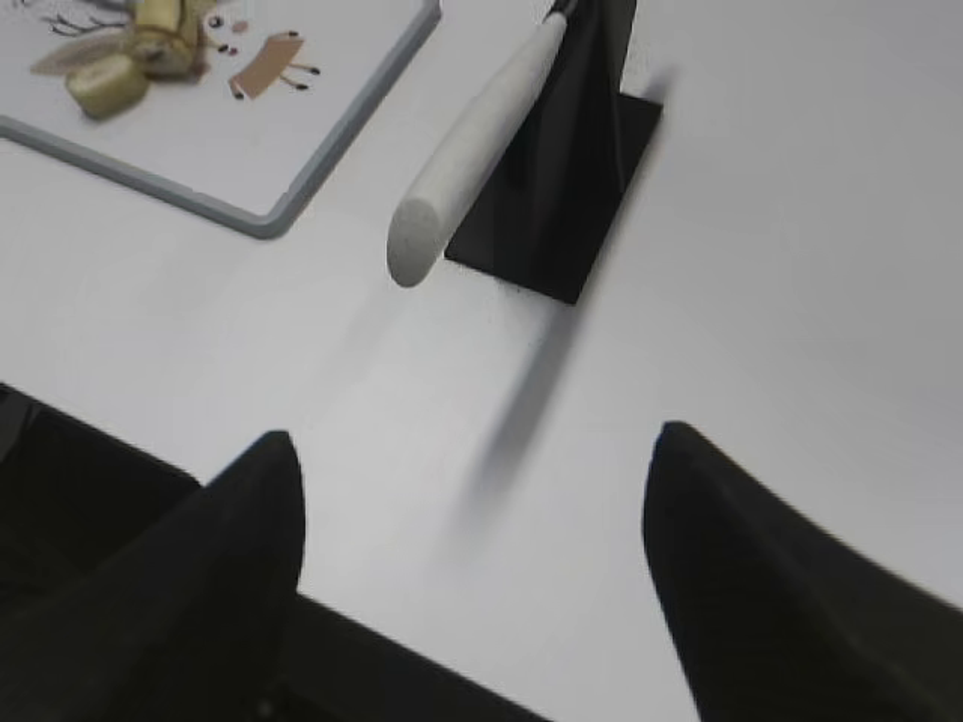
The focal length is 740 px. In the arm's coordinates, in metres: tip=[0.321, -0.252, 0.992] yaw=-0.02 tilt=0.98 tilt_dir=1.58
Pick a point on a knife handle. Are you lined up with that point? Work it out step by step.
Knife handle: at (473, 142)
Where the gripper would land if lowered straight down: (497, 673)
Offset right in the image ~ -0.002 m
Offset up in the image ~ 0.151 m
Image right, in the arm's axes = (cos(yaw), sin(yaw)) = (cos(-0.02), sin(-0.02)) = (1.000, -0.020)
Image up, in the arm's axes = (-sin(yaw), cos(yaw)) = (0.020, 1.000)
Move = offset right * image right + offset up * image up = -0.002 * (1.000, -0.020) + 0.151 * (0.020, 1.000) = (0.001, 0.151) m
Goal = tip + move = (0.321, -0.252) + (0.001, 0.151) = (0.322, -0.101) m
Length of the move = sqrt(0.001**2 + 0.151**2) = 0.151 m
Lined up (within 0.02 m)? 0.151 >= 0.02, so no
